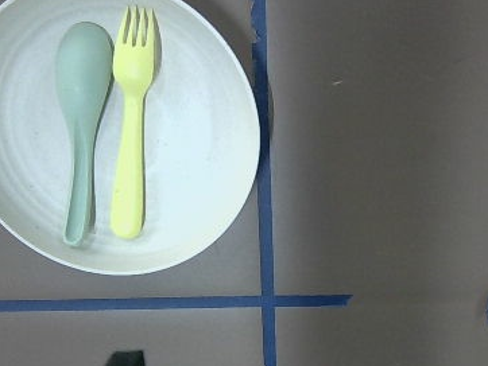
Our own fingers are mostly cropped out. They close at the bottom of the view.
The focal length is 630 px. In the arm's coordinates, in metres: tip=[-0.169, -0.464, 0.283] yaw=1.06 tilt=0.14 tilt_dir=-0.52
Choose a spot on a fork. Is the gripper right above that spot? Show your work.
Fork: at (135, 41)
Spot straight below the gripper: (315, 124)
Gap right in the image ≈ -0.114 m
Gap up in the image ≈ 0.058 m
Image right, in the arm's axes = (cos(yaw), sin(yaw)) = (cos(1.06), sin(1.06)) = (0.489, 0.872)
Image up, in the arm's axes = (-sin(yaw), cos(yaw)) = (-0.872, 0.489)
Move = gap right × image right + gap up × image up = -0.114 × (0.489, 0.872) + 0.058 × (-0.872, 0.489) = (-0.106, -0.071) m
Goal = tip + move = (-0.169, -0.464) + (-0.106, -0.071) = (-0.275, -0.535) m
Length of the move = √((-0.106)² + (-0.071)²) = 0.128 m
Lined up (within 0.02 m)? 0.128 ≥ 0.02, so no
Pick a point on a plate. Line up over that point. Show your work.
Plate: at (201, 151)
Spot straight below the gripper: (315, 124)
Gap right in the image ≈ -0.078 m
Gap up in the image ≈ -0.018 m
Image right, in the arm's axes = (cos(yaw), sin(yaw)) = (cos(1.06), sin(1.06)) = (0.489, 0.872)
Image up, in the arm's axes = (-sin(yaw), cos(yaw)) = (-0.872, 0.489)
Move = gap right × image right + gap up × image up = -0.078 × (0.489, 0.872) + (-0.018) × (-0.872, 0.489) = (-0.022, -0.077) m
Goal = tip + move = (-0.169, -0.464) + (-0.022, -0.077) = (-0.191, -0.541) m
Length of the move = √((-0.022)² + (-0.077)²) = 0.080 m
Already lined up (within 0.02 m)? 0.080 ≥ 0.02, so no
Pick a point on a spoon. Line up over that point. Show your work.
Spoon: at (84, 57)
Spot straight below the gripper: (315, 124)
Gap right in the image ≈ -0.147 m
Gap up in the image ≈ 0.048 m
Image right, in the arm's axes = (cos(yaw), sin(yaw)) = (cos(1.06), sin(1.06)) = (0.489, 0.872)
Image up, in the arm's axes = (-sin(yaw), cos(yaw)) = (-0.872, 0.489)
Move = gap right × image right + gap up × image up = -0.147 × (0.489, 0.872) + 0.048 × (-0.872, 0.489) = (-0.114, -0.105) m
Goal = tip + move = (-0.169, -0.464) + (-0.114, -0.105) = (-0.283, -0.569) m
Length of the move = √((-0.114)² + (-0.105)²) = 0.155 m
Already lined up (within 0.02 m)? 0.155 ≥ 0.02, so no
